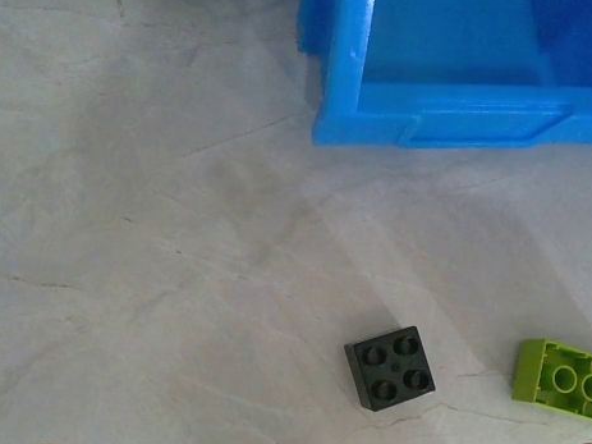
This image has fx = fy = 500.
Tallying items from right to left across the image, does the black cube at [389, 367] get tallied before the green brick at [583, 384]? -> no
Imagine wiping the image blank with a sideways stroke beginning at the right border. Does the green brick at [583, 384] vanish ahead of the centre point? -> yes
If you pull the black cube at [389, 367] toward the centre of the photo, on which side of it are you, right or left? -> left
